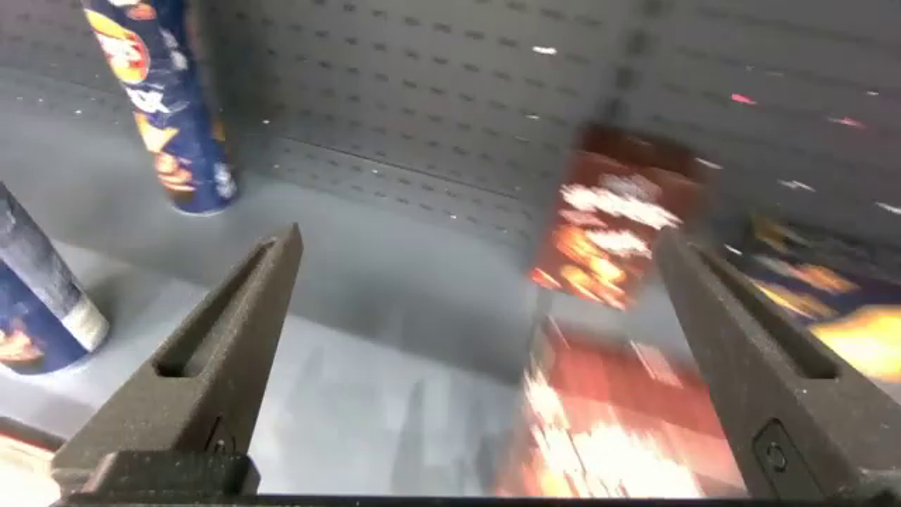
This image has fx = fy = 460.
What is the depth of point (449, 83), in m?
0.426
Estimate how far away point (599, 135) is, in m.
0.394
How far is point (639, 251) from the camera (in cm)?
40.7
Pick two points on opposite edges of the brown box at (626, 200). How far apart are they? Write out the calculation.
True size ≈ 15.9 cm
Edges: (594, 299), (648, 137)
Apparent size = √((648 − 594)² + (299 − 137)²) = 171 px
